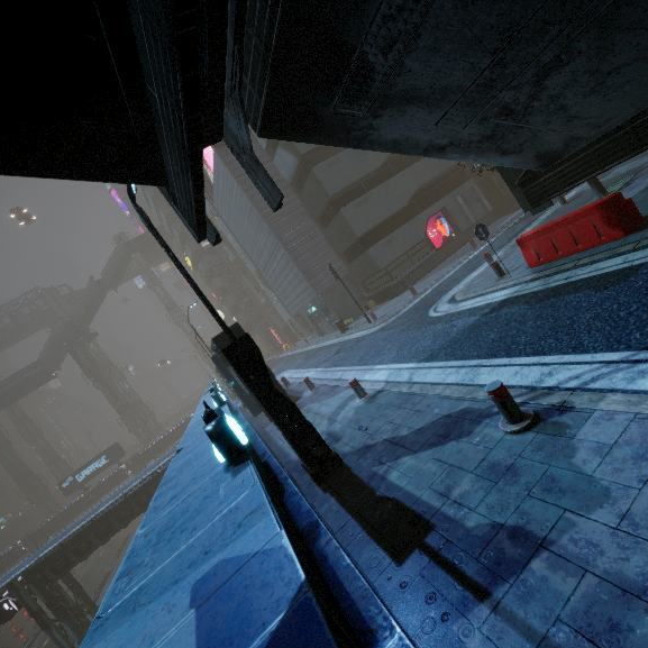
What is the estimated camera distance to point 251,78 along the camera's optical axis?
4780 millimetres

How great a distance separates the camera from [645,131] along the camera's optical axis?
571 centimetres

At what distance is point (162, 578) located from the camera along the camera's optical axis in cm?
205

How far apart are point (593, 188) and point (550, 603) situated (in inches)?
535

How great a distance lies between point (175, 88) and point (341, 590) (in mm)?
3514

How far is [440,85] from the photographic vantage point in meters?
4.77

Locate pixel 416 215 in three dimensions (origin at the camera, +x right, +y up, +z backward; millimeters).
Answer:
(6581, 7753, -25340)

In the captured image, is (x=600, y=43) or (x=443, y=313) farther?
(x=443, y=313)

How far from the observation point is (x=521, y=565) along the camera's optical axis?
296 centimetres

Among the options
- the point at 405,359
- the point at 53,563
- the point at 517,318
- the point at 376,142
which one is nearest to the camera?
the point at 376,142

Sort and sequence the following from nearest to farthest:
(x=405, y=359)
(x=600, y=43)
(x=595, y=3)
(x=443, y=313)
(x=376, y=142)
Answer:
(x=595, y=3), (x=600, y=43), (x=376, y=142), (x=405, y=359), (x=443, y=313)

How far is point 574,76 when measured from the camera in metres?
4.77

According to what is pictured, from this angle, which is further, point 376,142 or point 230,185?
point 230,185

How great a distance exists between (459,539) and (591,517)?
1.21 meters

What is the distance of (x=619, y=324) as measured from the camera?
506 centimetres

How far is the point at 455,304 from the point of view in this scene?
11.9 meters

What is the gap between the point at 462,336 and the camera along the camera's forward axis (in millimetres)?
8790

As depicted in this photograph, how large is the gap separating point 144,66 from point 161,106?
1.04 ft

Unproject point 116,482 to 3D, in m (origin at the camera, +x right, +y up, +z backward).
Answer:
(-27.70, -21.15, -48.91)

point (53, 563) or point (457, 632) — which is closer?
point (457, 632)

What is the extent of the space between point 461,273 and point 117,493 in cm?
2537

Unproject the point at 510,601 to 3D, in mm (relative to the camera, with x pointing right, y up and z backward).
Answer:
(1459, -2163, -2769)

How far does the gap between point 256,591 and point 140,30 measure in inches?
144
